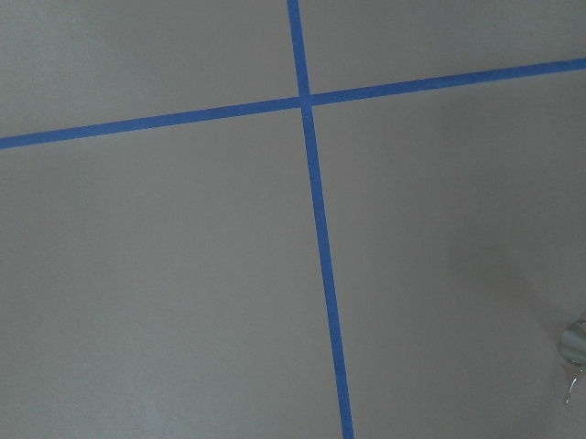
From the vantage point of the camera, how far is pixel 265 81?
383 millimetres

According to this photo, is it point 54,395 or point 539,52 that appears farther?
point 54,395

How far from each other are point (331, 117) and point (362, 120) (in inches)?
1.07

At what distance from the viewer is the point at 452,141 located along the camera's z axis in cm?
38.2

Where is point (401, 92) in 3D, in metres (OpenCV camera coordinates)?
(0.096, -0.115, 0.380)

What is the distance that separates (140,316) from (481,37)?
0.40 m

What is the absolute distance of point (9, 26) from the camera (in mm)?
386

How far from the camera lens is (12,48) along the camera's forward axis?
0.39m

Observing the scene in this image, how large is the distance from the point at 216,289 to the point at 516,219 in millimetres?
281

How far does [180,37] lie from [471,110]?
10.55 inches

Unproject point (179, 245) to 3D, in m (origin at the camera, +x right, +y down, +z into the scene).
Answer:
(-0.105, 0.022, 0.393)

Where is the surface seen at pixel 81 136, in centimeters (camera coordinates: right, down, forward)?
(-19.4, -7.8, 38.9)

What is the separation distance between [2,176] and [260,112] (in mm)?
248

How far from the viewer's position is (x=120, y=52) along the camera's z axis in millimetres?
385

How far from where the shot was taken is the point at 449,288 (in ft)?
1.28

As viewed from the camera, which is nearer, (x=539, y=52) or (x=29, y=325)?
(x=539, y=52)

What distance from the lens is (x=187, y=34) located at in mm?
382

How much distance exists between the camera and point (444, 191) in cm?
38.4

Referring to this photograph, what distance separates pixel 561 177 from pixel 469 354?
180 millimetres

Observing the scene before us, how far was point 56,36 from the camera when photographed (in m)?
0.39
